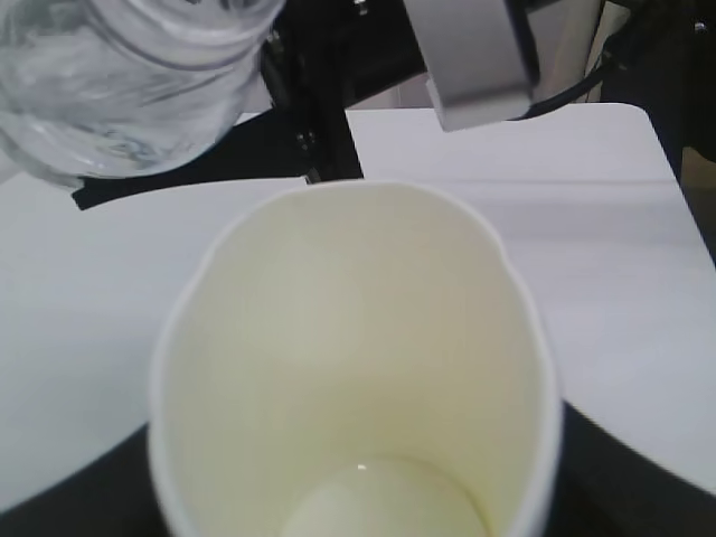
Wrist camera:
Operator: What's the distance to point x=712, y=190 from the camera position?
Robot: Point x=712, y=190 sits about 112.0 cm away.
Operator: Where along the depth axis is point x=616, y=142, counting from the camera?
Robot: Roughly 46.1 cm.
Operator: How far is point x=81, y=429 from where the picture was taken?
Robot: I'd estimate 26.6 cm.
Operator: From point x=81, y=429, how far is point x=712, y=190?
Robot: 122.0 cm or so.
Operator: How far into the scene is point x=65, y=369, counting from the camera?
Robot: 30.2 cm or so.
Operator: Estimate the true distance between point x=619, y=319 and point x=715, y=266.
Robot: 7.9 cm
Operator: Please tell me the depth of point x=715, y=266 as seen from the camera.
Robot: It's 31.9 cm away.
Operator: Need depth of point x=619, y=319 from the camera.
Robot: Roughly 29.0 cm from the viewpoint.
